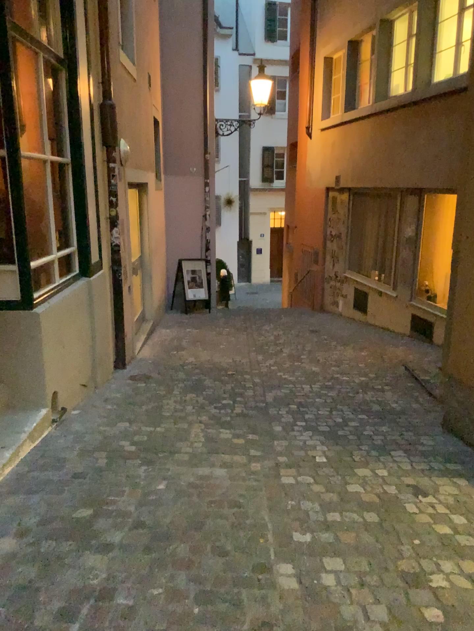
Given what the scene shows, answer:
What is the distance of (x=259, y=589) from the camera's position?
2.08 meters

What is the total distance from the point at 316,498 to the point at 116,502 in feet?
3.48

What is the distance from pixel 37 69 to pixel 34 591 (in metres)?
3.29

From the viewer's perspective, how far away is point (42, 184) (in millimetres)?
3707

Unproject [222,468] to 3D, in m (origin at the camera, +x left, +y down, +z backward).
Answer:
(0.08, 0.97, -3.19)

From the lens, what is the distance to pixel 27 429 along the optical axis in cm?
344

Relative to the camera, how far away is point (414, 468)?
3229mm

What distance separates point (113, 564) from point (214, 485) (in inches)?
34.0

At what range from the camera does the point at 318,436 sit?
3.76m

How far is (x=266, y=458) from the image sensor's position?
11.0ft

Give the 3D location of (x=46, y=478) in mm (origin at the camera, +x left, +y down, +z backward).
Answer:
(1052, 945, -2918)

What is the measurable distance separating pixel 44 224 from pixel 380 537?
2993 millimetres

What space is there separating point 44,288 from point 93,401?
1.10 metres

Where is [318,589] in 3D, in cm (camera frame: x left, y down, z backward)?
(-33, 112, -210)

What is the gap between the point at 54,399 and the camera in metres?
3.88

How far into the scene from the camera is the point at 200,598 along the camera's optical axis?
199 centimetres

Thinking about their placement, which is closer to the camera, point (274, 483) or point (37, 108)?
point (274, 483)

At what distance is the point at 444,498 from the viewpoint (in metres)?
2.85

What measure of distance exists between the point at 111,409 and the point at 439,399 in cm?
281
